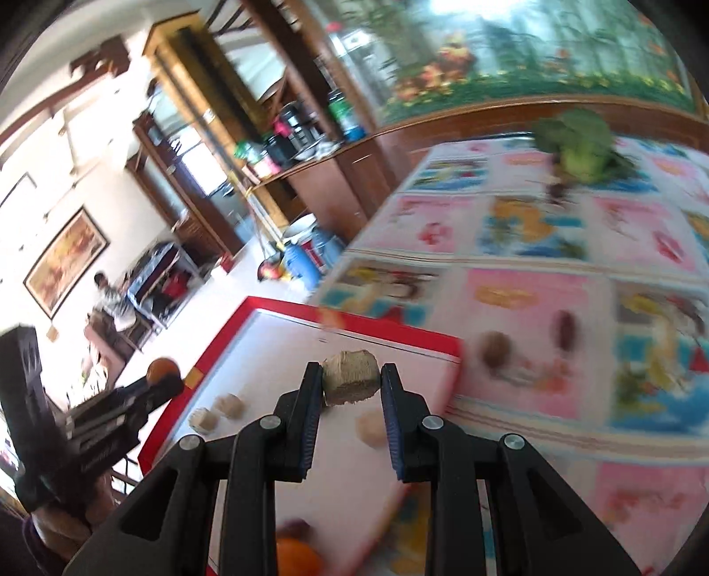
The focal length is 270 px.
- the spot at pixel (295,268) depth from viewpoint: 1.630 m
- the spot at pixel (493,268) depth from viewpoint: 0.223 m
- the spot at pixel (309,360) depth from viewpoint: 0.235 m
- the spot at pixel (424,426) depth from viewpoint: 0.074 m
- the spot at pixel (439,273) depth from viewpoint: 0.253 m
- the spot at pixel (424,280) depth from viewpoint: 0.256 m
